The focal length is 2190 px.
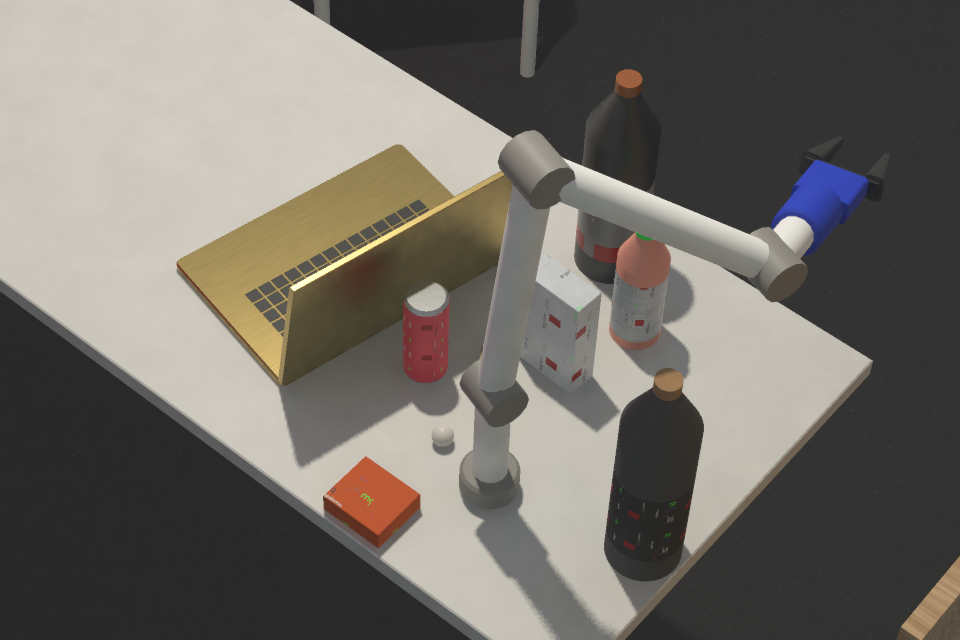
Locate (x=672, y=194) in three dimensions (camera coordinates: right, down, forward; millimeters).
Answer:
(344, -224, 3918)

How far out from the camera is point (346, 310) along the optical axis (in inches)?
99.71

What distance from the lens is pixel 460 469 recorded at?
2.48 meters

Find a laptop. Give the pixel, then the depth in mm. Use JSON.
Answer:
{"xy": [357, 282], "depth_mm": 2491}

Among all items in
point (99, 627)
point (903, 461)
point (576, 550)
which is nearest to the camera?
point (576, 550)

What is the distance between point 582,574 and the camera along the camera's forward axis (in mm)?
2439

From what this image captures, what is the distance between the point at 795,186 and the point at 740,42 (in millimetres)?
1865

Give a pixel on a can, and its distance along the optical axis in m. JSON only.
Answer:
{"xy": [425, 331], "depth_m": 2.520}

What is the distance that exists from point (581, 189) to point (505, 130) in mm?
1893

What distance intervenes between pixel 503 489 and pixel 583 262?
36.4cm

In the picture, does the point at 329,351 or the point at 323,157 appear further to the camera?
the point at 323,157

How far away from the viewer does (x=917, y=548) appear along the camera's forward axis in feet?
11.34

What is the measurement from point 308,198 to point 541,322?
393mm

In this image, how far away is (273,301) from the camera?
8.718 ft

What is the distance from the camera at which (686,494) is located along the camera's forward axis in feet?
7.64

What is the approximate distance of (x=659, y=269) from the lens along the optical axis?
2.54 m

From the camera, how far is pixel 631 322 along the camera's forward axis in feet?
8.54

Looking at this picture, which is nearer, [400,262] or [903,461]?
[400,262]

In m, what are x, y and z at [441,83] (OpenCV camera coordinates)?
(-0.072, -0.440, 4.078)
